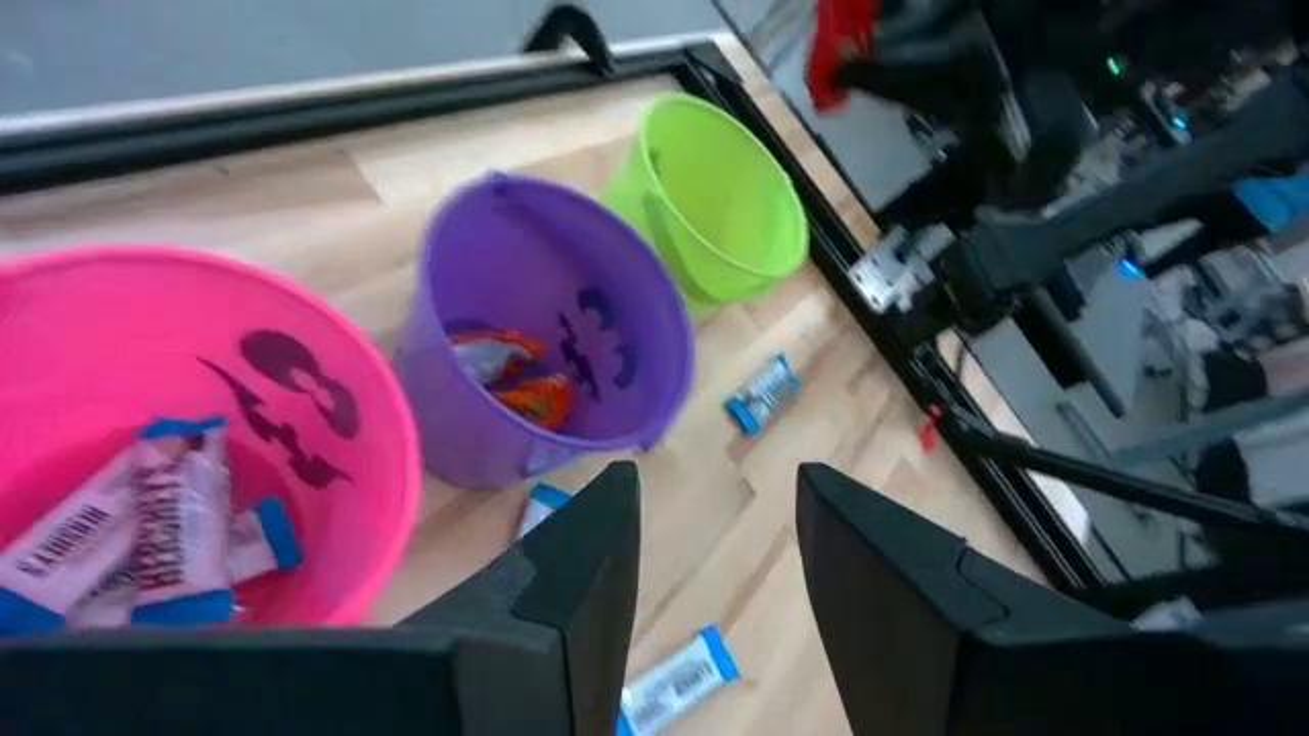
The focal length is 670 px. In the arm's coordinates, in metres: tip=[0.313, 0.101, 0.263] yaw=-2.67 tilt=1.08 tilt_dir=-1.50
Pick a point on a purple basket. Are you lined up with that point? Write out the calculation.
Purple basket: at (538, 266)
Going straight down, the gripper lands at: (327, 693)
Offset right in the image ≈ 0.041 m
Offset up in the image ≈ 0.223 m
Image right, in the arm's axes = (cos(yaw), sin(yaw)) = (cos(-2.67), sin(-2.67)) = (-0.891, -0.454)
Image up, in the arm's axes = (-sin(yaw), cos(yaw)) = (0.454, -0.891)
Move = offset right × image right + offset up × image up = 0.041 × (-0.891, -0.454) + 0.223 × (0.454, -0.891) = (0.065, -0.217) m
New position = tip + move = (0.313, 0.101) + (0.065, -0.217) = (0.378, -0.116) m
Distance to move = √(0.065² + (-0.217)²) = 0.227 m
Lined up (within 0.02 m)? 0.227 ≥ 0.02, so no
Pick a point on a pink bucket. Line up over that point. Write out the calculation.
Pink bucket: at (152, 334)
Going straight down, the gripper lands at: (327, 693)
Offset right in the image ≈ -0.107 m
Offset up in the image ≈ 0.103 m
Image right, in the arm's axes = (cos(yaw), sin(yaw)) = (cos(-2.67), sin(-2.67)) = (-0.891, -0.454)
Image up, in the arm's axes = (-sin(yaw), cos(yaw)) = (0.454, -0.891)
Move = offset right × image right + offset up × image up = -0.107 × (-0.891, -0.454) + 0.103 × (0.454, -0.891) = (0.142, -0.043) m
New position = tip + move = (0.313, 0.101) + (0.142, -0.043) = (0.455, 0.058) m
Distance to move = √(0.142² + (-0.043)²) = 0.148 m
Lined up already (within 0.02 m)? 0.148 ≥ 0.02, so no
